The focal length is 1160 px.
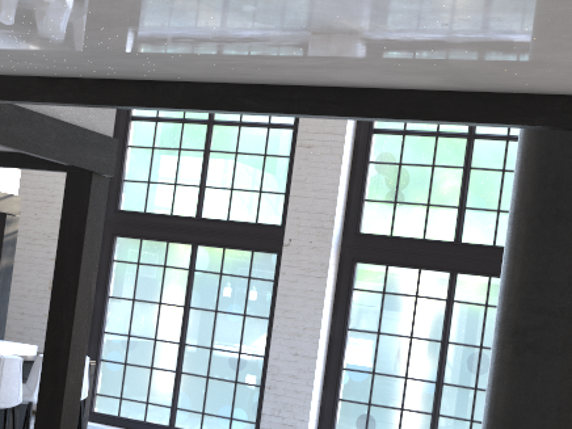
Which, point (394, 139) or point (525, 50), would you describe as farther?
point (394, 139)

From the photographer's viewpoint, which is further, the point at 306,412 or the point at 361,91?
the point at 306,412

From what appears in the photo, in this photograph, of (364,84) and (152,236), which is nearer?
(364,84)

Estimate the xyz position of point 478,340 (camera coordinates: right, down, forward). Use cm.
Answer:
(193, 127, 1180)

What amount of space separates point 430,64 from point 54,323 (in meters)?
3.41

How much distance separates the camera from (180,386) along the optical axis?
13067 mm

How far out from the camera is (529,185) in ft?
12.6

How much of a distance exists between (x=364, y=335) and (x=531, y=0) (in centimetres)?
1020

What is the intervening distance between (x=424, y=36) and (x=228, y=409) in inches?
416

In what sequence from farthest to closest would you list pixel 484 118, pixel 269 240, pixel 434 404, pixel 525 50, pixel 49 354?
1. pixel 269 240
2. pixel 434 404
3. pixel 49 354
4. pixel 484 118
5. pixel 525 50

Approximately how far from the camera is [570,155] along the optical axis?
375cm

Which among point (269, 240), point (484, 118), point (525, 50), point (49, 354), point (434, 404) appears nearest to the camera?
point (525, 50)

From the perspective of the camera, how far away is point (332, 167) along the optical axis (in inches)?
485

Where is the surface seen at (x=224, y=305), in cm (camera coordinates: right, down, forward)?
(-68, 101, 1297)

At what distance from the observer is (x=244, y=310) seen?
12.9 meters

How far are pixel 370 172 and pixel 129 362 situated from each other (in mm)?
3582

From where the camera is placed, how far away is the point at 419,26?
2516 mm

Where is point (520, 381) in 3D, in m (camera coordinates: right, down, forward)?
(0.75, 0.53, 3.74)

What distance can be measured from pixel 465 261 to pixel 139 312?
12.7 feet

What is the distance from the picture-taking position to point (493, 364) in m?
3.88

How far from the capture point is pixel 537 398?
369 centimetres

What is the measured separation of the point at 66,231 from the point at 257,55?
3.04m

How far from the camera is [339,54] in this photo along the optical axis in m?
2.87
